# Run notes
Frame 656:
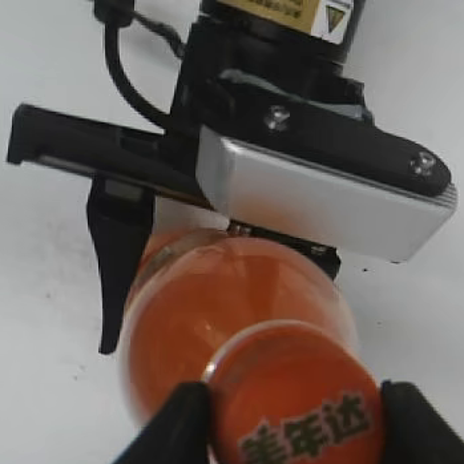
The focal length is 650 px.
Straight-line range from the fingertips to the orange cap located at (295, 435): 18 millimeters.
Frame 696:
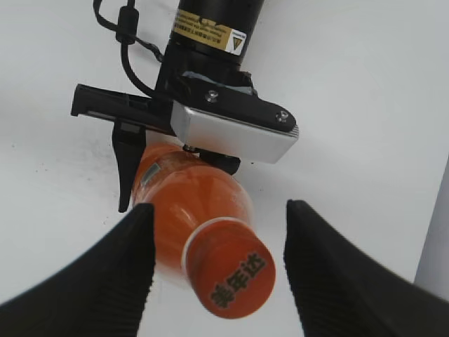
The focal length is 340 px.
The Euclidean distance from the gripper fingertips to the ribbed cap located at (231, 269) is 15 millimeters.
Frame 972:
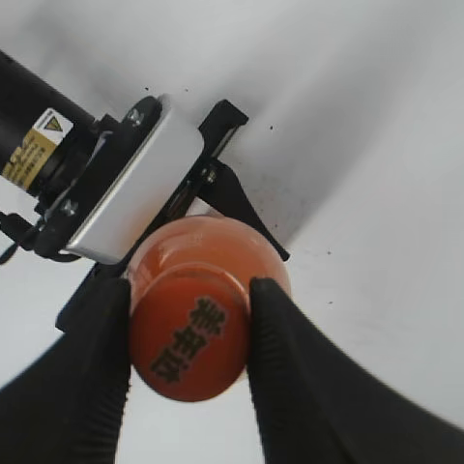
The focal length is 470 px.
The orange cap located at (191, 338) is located 17 millimeters from the end effector's fingertips.
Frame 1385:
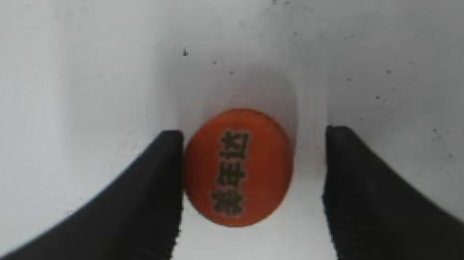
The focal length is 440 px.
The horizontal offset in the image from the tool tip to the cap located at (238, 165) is 4 millimeters left.
